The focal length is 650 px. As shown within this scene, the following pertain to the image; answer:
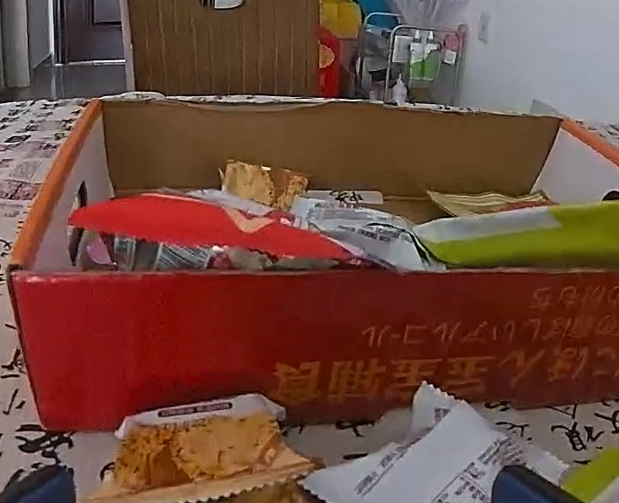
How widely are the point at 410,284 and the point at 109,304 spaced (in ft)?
0.32

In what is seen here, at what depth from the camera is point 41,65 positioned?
164.60 inches

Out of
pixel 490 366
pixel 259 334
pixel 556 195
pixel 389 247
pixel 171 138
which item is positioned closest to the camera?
pixel 259 334

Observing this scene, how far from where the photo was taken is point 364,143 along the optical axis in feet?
1.42

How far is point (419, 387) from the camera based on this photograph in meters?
0.24

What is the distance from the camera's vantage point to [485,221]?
0.28 meters

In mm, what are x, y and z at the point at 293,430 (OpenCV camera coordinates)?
(-6, 67, 239)

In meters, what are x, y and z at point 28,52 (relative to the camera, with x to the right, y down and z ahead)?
(-1.721, -1.264, 3.668)

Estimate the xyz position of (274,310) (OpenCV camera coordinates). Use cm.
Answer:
(-1.1, 1.9, 21.0)

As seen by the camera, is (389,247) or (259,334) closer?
(259,334)

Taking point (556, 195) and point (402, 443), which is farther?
point (556, 195)

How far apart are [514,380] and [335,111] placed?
230 mm

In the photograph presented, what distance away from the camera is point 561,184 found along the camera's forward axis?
1.433 feet

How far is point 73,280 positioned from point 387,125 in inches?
11.06

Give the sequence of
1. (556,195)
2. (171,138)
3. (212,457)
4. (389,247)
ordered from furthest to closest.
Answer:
(556,195), (171,138), (389,247), (212,457)

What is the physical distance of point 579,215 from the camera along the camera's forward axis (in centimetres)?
22.9

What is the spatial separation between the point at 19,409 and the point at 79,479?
0.155 ft

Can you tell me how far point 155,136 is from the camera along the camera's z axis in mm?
404

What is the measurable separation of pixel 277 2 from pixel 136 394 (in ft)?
3.67

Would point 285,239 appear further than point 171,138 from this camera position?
No

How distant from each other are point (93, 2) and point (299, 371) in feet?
15.53

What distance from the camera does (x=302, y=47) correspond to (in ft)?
4.07

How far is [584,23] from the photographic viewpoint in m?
1.39
